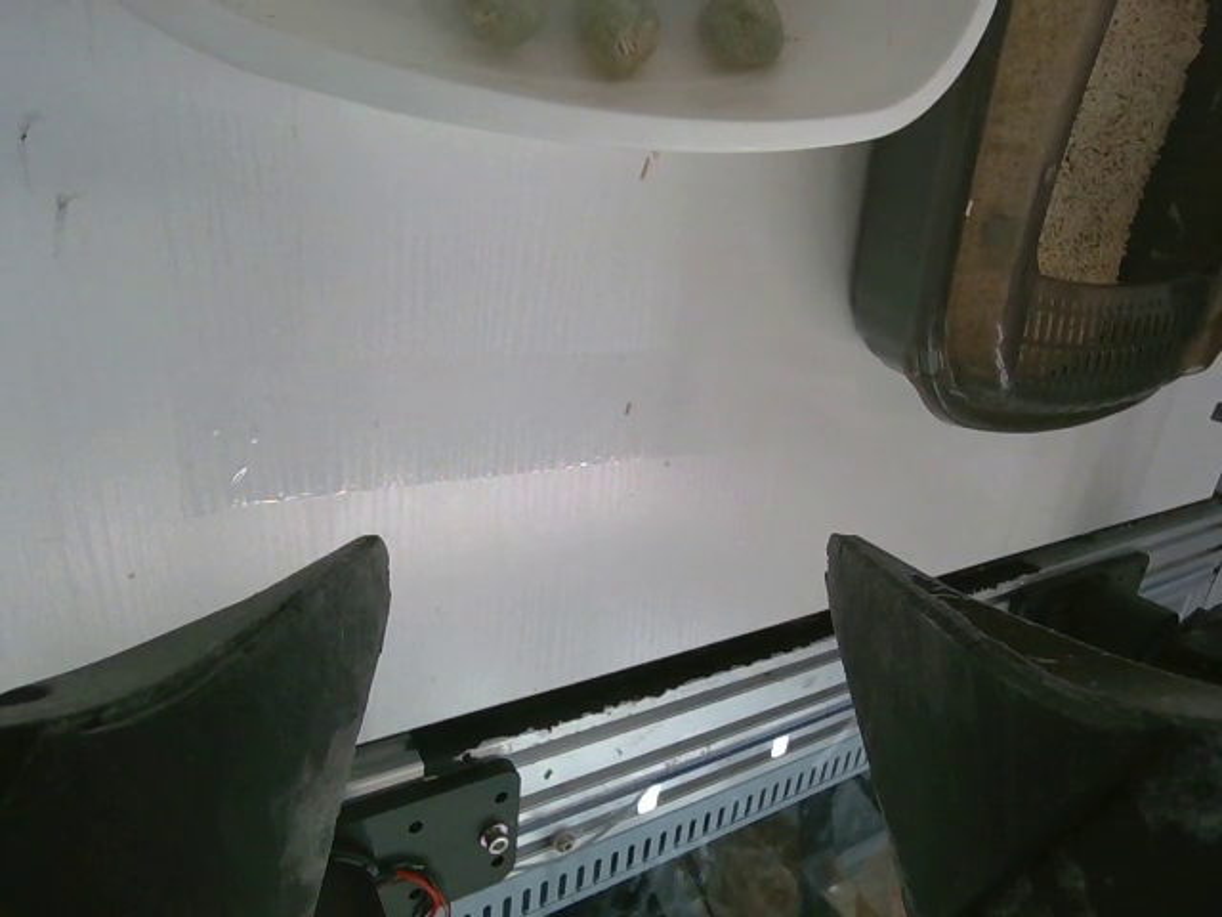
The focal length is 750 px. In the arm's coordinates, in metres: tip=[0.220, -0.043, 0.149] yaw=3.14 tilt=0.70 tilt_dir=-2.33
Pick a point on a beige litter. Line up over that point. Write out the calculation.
Beige litter: at (1152, 42)
Spot straight below the gripper: (410, 384)
Error right in the picture ≈ 0.407 m
Error up in the picture ≈ 0.127 m
Picture right, in the arm's axes = (cos(yaw), sin(yaw)) = (cos(3.14), sin(3.14)) = (-1.000, 0.002)
Picture up, in the arm's axes = (-sin(yaw), cos(yaw)) = (-0.002, -1.000)
Move = error right · picture right + error up · picture up = 0.407 · (-1.000, 0.002) + 0.127 · (-0.002, -1.000) = (-0.407, -0.126) m
Goal = tip + move = (0.220, -0.043) + (-0.407, -0.126) = (-0.187, -0.169) m
Distance to move = √((-0.407)² + (-0.126)²) = 0.426 m
Already lined up (within 0.02 m)? 0.426 ≥ 0.02, so no
